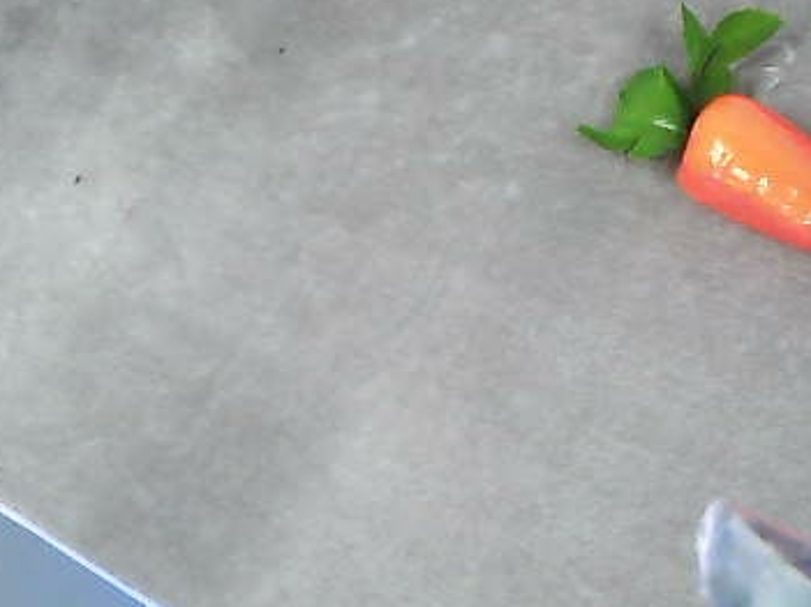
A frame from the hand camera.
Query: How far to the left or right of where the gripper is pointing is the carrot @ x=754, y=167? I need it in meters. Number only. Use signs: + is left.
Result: -0.142
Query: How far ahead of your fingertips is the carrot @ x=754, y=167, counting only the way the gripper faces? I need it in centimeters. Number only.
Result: 25.0
